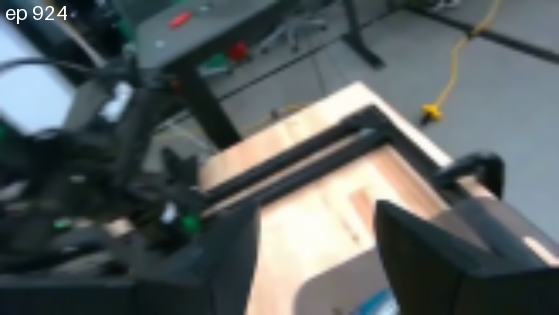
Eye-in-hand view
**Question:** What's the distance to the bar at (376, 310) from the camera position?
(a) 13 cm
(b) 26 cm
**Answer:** (b) 26 cm

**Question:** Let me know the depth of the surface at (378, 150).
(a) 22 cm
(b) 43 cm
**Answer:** (b) 43 cm

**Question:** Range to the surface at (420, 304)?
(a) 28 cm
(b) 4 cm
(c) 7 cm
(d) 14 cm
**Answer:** (c) 7 cm

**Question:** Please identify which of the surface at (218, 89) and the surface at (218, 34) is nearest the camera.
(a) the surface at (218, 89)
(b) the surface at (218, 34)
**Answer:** (b) the surface at (218, 34)

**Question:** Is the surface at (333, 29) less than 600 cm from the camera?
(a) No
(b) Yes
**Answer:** (b) Yes

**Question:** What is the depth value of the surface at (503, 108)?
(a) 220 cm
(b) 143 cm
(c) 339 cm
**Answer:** (b) 143 cm

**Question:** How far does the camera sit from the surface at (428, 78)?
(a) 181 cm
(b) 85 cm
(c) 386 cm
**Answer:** (a) 181 cm

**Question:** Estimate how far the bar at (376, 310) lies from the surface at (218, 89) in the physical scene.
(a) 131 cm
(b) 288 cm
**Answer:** (b) 288 cm

